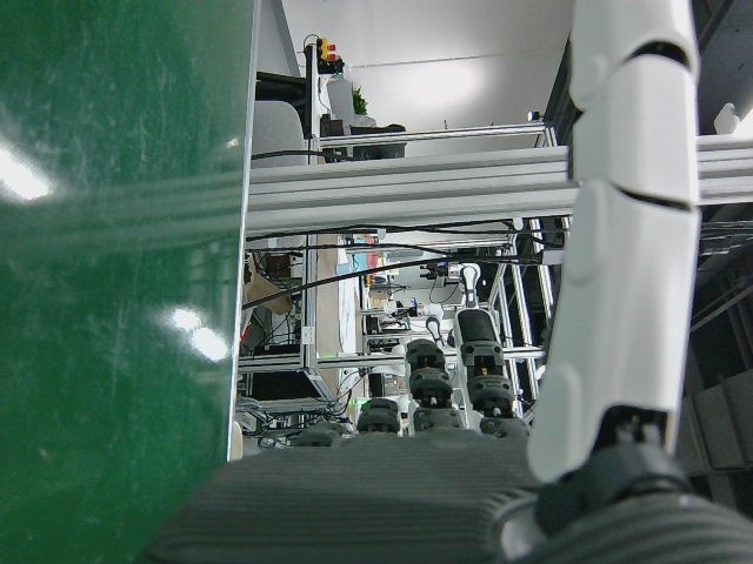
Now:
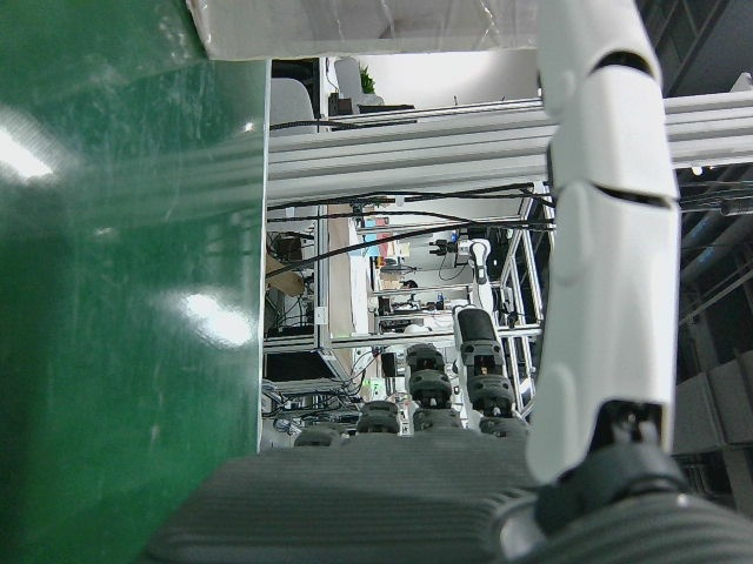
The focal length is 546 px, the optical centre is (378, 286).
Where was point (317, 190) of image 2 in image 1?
[300, 222]
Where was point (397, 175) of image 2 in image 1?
[382, 207]
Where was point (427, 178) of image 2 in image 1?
[411, 212]
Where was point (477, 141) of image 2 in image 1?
[460, 177]
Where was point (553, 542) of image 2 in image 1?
on the gripper
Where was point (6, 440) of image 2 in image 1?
out of view
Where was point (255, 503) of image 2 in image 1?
on the gripper
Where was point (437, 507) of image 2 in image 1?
on the gripper
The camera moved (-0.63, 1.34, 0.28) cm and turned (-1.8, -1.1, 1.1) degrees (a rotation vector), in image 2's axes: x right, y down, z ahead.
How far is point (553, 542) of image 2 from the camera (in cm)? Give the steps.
Match in image 1: it moves with the camera, so can't triangulate
Estimated depth: about 7.0 cm
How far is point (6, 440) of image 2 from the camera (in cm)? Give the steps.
Match in image 1: out of view, so can't triangulate
Estimated depth: about 10.6 cm
